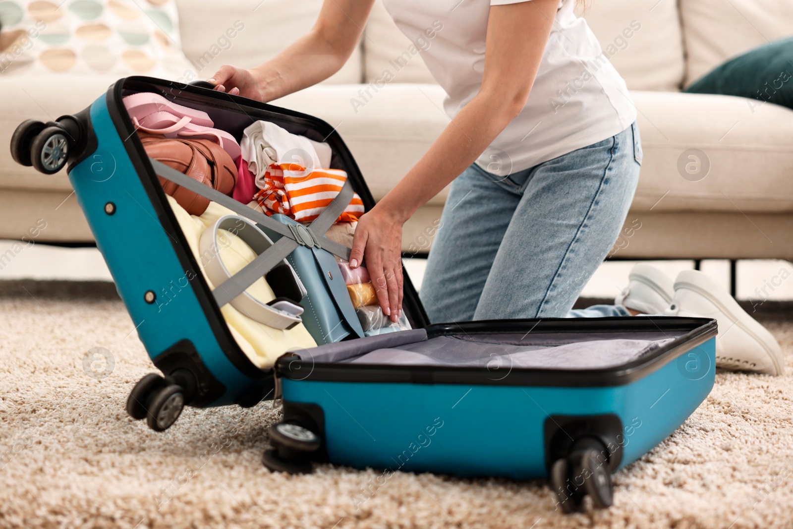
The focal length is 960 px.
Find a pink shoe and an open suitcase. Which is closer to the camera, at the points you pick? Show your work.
Pink shoe: pixel (186, 129), depth: about 116.8 cm
Open suitcase: pixel (377, 377), depth: about 96.5 cm
Compare the depths: 96.5 < 116.8
Closer to the camera: open suitcase
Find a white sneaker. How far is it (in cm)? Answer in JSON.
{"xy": [732, 325], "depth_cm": 150.0}
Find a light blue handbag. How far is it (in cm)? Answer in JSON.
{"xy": [321, 289], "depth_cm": 119.9}
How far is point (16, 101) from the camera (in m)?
1.854
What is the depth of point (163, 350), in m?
1.026
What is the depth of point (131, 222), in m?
1.028
